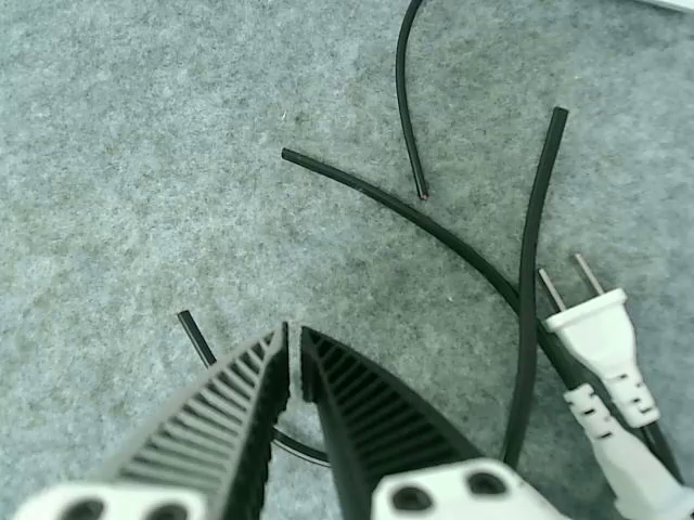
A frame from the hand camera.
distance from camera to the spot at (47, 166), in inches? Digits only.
7
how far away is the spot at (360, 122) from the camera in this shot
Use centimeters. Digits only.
17
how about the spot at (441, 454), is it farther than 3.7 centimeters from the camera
Yes.
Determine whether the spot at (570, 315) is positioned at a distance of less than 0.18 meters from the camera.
Yes.
